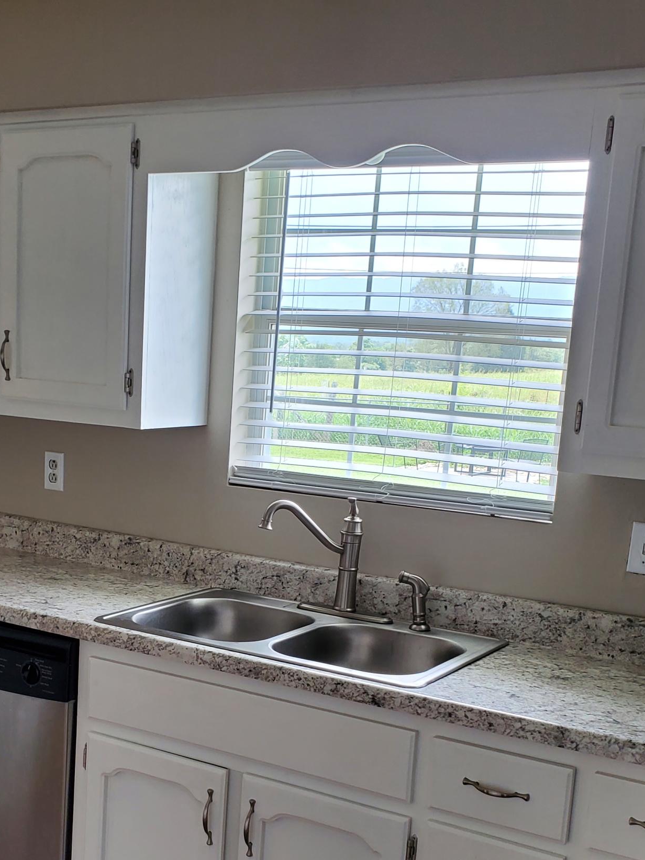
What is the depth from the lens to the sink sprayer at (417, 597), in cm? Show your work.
Edge pixels: (411, 573), (424, 631)
Physical size parallel to the image plane ≈ 14.5 cm
Size in pixels = sqrt((424 - 411)^2 + (631 - 573)^2) = 59 px
Focal length ≈ 1180 px
Depth = focal length * physical size / size in pixels = 1180 * 14.5 / 59 = 290.0 cm
